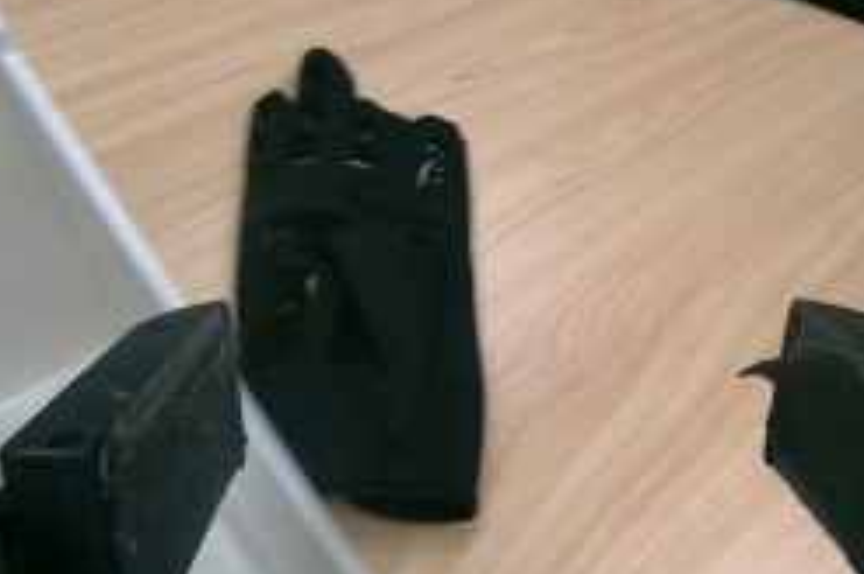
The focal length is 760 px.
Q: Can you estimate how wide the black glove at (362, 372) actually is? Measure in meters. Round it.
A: Around 0.09 m, I'd say.
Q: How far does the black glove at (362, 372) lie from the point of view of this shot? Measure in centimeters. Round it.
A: About 28 cm.
